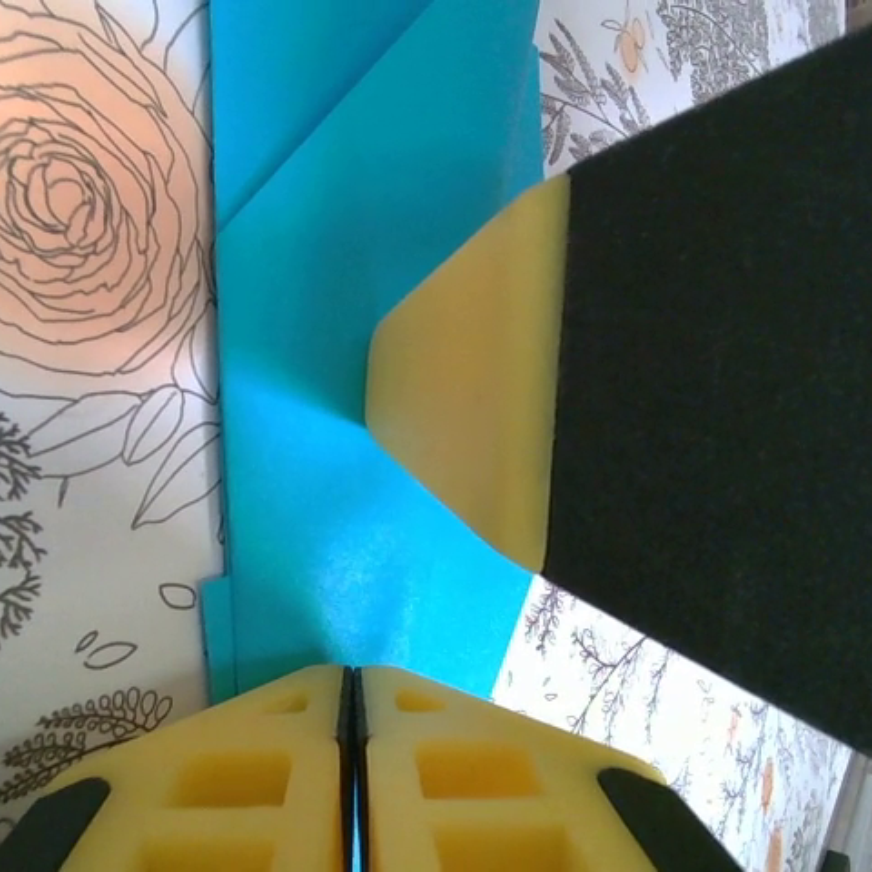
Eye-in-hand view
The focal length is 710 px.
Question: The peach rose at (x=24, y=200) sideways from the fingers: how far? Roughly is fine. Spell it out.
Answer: Left by three centimetres

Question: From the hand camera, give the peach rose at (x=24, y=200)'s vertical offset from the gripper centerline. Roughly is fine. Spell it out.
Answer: Up by six centimetres

